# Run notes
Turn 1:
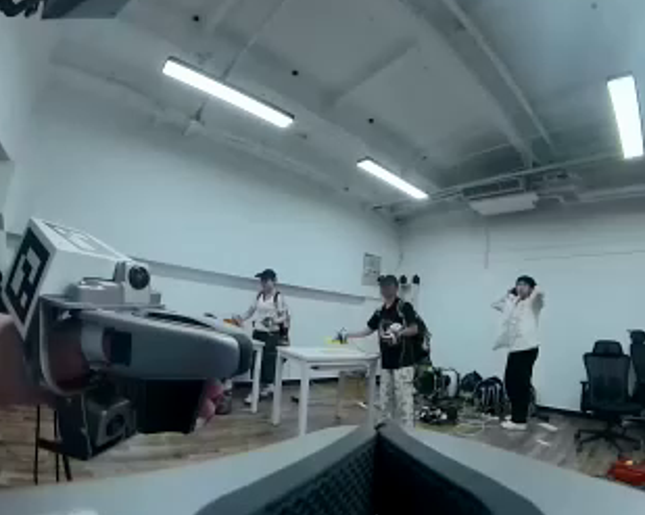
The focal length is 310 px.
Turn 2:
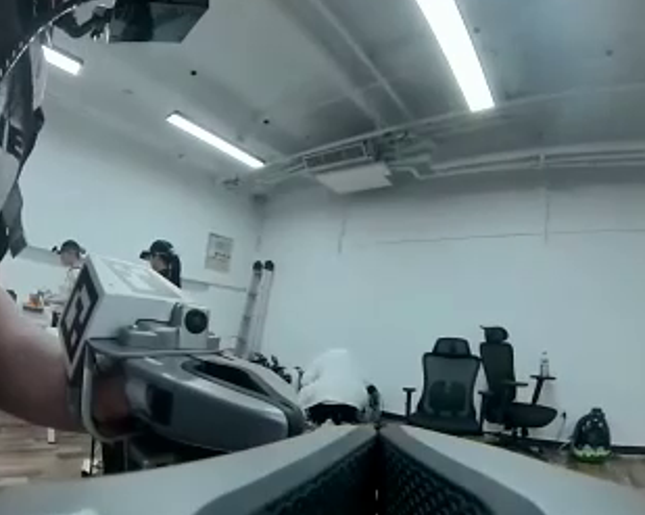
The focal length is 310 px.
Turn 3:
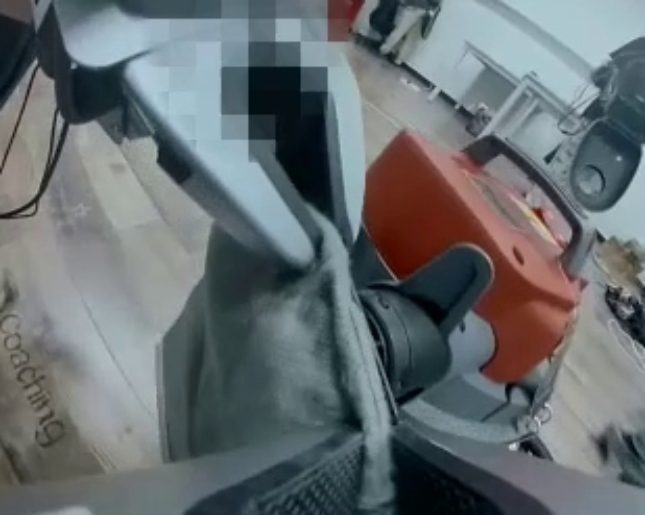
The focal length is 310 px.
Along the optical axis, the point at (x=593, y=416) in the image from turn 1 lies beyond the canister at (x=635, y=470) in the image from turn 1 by 6.0 ft.
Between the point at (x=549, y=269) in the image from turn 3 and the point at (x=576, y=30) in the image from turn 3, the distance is 14.5 ft.
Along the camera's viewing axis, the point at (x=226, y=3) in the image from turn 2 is 7.5 ft out.
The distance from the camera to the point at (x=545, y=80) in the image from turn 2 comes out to 8.1 ft.
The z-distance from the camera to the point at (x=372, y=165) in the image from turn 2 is 11.5 ft.
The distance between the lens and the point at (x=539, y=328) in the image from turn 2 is 8.4 ft.
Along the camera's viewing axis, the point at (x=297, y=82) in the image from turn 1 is 10.4 ft out.
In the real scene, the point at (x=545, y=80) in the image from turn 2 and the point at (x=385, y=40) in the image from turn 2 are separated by 5.6 ft, point to point.
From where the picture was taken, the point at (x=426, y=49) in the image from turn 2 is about 8.2 ft away.
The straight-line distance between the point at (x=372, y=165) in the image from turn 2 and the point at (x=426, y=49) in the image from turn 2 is 4.5 ft.
